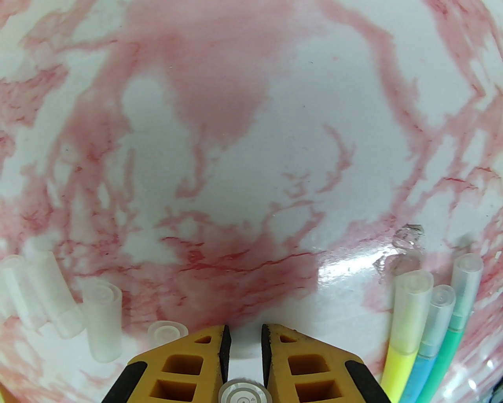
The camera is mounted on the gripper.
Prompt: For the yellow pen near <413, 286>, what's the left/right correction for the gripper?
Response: right 6.8 cm

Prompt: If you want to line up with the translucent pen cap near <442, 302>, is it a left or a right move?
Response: right

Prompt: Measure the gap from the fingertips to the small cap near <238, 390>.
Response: around 3.7 cm

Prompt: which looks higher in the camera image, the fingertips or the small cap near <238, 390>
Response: the fingertips

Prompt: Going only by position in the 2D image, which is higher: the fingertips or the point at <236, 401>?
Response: the fingertips

